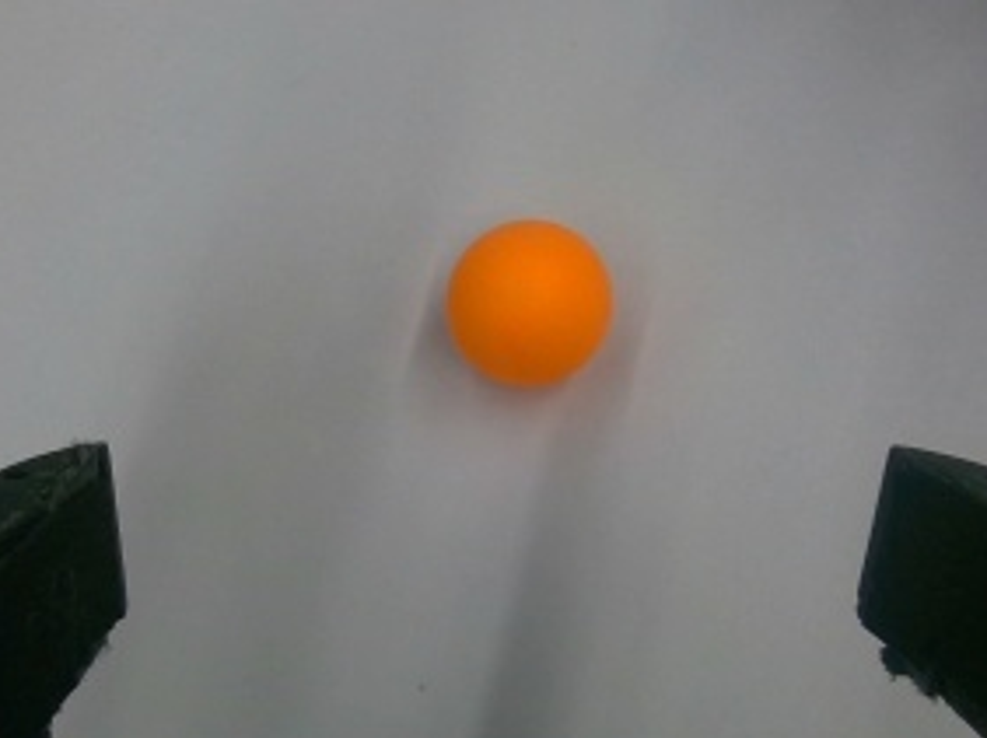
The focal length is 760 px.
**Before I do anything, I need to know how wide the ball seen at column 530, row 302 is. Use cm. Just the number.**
4.0

